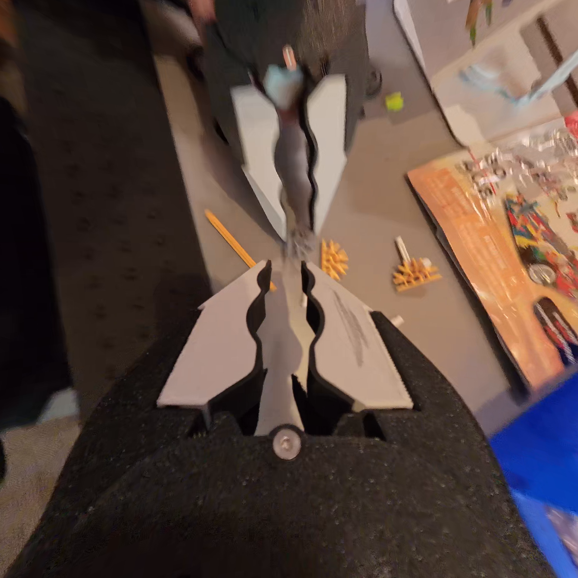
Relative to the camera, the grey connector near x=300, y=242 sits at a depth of 210 mm.
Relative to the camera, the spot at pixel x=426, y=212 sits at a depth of 250 mm.
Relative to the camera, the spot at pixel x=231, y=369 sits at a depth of 72 mm.
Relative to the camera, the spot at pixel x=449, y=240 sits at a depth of 235 mm.
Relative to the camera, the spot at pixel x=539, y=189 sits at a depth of 274 mm.
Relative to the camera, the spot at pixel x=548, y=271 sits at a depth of 253 mm.
